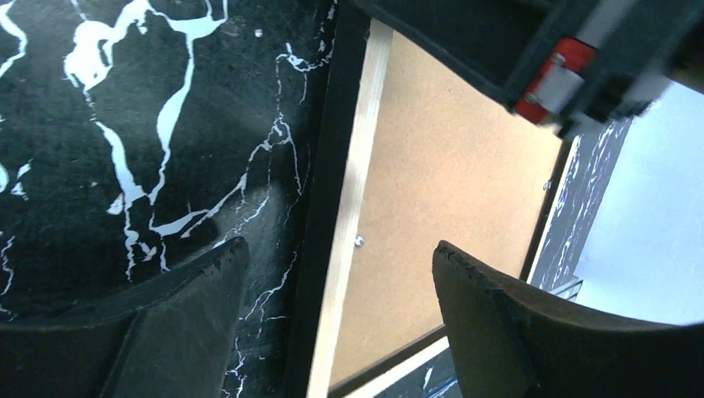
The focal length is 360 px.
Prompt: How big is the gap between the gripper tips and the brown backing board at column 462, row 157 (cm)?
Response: 13.9

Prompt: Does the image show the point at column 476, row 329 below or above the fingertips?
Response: below

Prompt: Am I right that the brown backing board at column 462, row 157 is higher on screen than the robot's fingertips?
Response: yes

